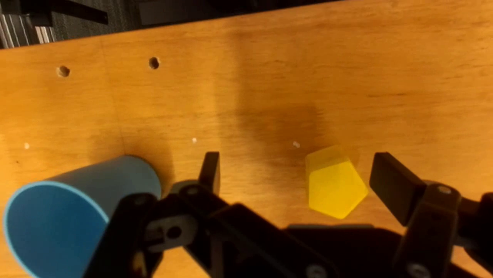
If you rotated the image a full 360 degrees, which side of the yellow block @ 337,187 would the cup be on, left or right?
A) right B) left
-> B
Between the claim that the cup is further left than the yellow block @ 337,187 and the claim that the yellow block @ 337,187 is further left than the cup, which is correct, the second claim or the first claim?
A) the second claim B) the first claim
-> B
